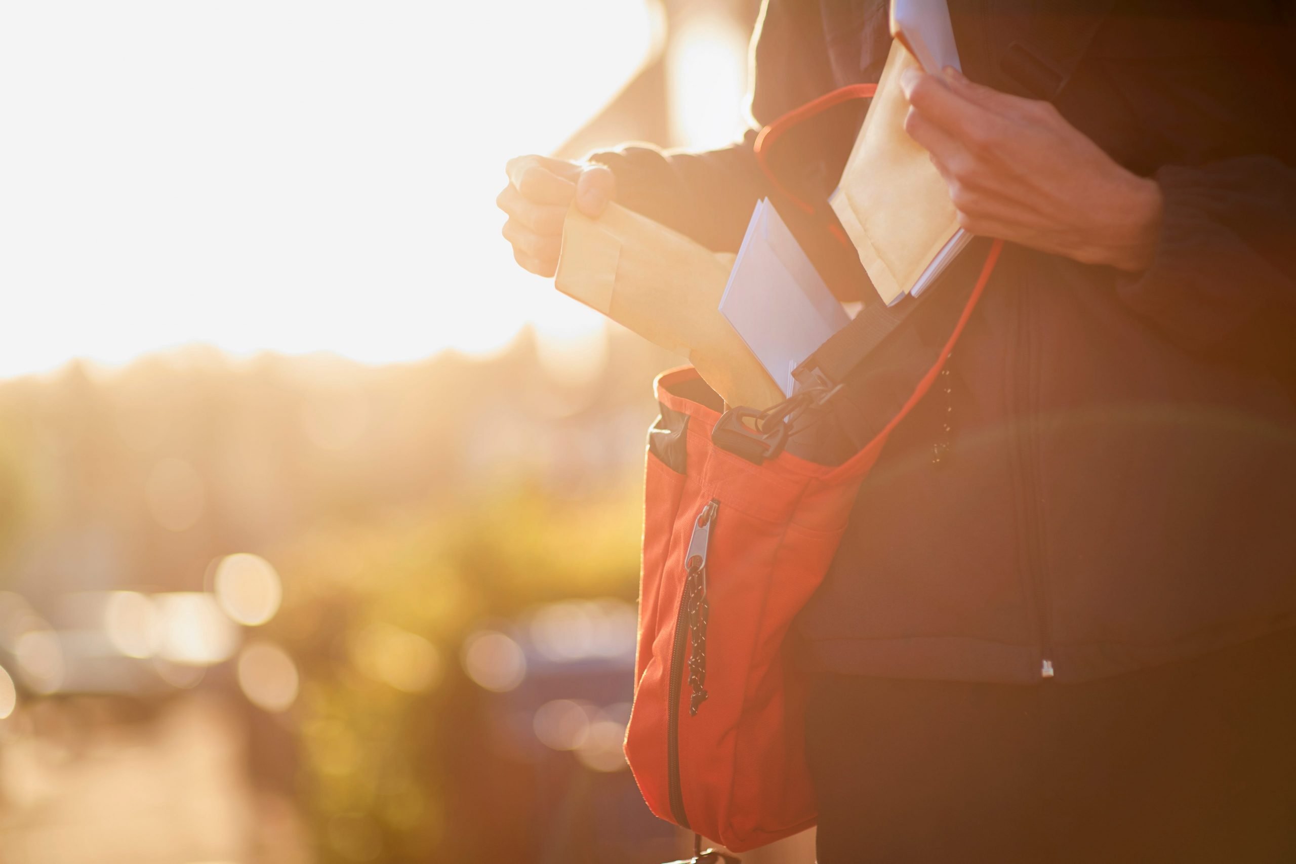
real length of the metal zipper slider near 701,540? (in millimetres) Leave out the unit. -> 57
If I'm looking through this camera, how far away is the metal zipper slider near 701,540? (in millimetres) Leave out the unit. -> 878
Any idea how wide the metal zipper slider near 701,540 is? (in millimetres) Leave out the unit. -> 12
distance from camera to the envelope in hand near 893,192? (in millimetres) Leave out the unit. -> 873
